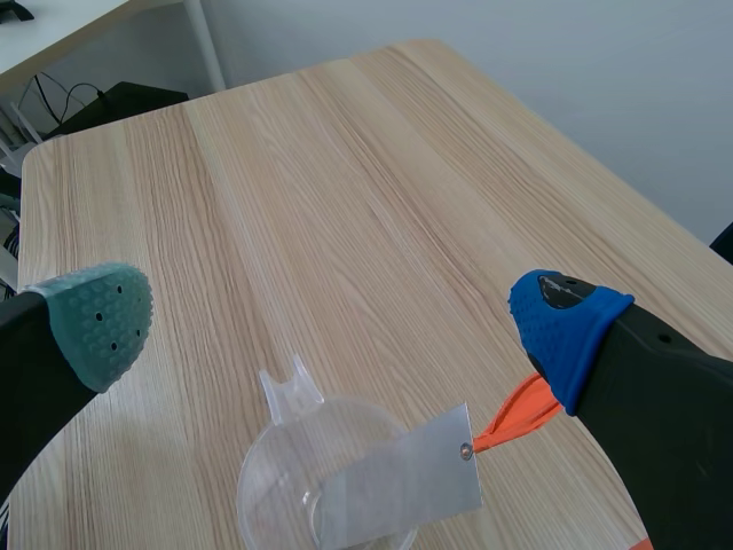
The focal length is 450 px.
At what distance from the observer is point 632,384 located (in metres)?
0.078

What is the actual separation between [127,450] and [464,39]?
0.856 meters

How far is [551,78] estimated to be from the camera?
843 mm

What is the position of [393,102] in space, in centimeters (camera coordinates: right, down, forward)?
(2.5, -22.0, 57.8)

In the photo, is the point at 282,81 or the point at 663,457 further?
the point at 282,81

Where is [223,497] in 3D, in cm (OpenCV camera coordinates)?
(-10.1, 15.2, 30.0)

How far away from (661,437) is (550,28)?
883mm

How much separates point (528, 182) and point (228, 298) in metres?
0.328

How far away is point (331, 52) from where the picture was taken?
970 mm

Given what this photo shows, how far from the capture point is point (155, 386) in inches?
13.86

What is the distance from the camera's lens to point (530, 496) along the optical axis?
0.963ft

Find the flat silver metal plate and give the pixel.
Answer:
(401, 481)

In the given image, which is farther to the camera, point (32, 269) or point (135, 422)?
point (32, 269)

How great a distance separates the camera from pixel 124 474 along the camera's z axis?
12.28 inches

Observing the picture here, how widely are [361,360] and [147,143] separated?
15.68 inches

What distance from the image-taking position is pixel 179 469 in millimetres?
313

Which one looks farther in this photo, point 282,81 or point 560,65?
point 560,65

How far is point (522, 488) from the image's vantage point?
11.67 inches
